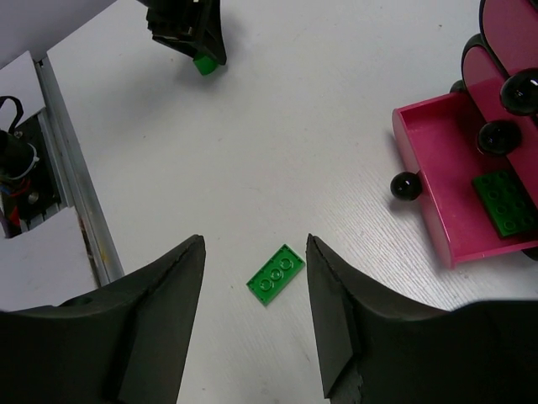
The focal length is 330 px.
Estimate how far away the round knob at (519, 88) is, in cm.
21.2
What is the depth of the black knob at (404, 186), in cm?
30.9
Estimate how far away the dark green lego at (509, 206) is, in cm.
31.0
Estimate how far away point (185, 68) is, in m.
0.537
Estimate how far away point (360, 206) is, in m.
0.376
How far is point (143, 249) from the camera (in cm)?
43.7
